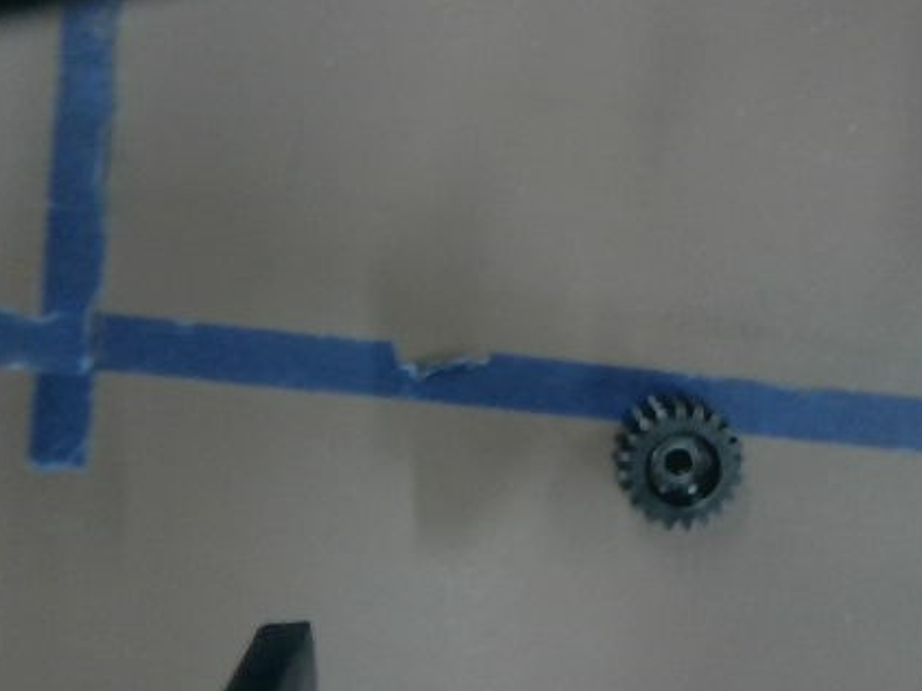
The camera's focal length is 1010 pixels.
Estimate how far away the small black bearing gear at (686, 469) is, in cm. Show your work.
True span ≈ 2.2 cm
Edges: (631, 414), (722, 505)
Span in pixels = sqrt((722 - 631)^2 + (505 - 414)^2) = 129 px
Distance = focal length * true span / span in pixels = 1010 * 2.2 / 129 = 17.2 cm
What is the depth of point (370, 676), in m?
0.183
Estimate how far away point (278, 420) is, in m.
0.176
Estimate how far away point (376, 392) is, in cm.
17.7
